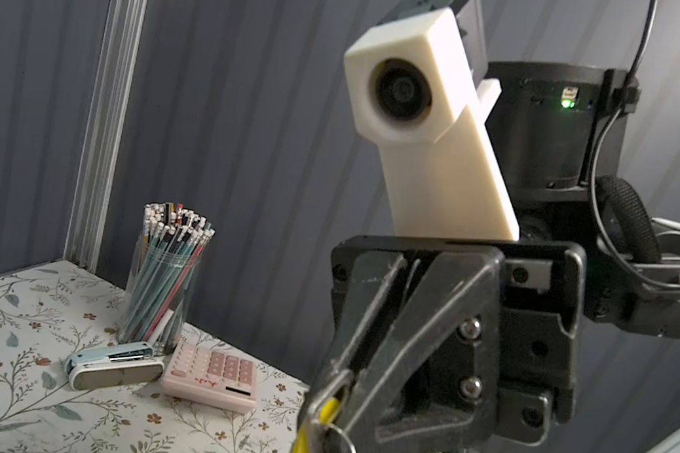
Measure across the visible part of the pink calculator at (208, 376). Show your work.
Real span ≈ 11.8 cm
Opposite edges: (168, 365), (256, 389)
Span in the image = sqrt((256 - 168)^2 + (389 - 365)^2) = 91 px
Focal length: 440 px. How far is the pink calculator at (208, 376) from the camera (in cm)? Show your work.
Distance from the camera = focal length * real span / span in the image = 440 * 11.8 / 91 = 57.1 cm
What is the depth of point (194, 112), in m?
0.693
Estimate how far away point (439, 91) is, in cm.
13.8
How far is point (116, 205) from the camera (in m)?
0.765
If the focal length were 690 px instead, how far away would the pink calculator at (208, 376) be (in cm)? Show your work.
Distance from the camera = focal length * real span / span in the image = 690 * 11.8 / 91 = 89.5 cm
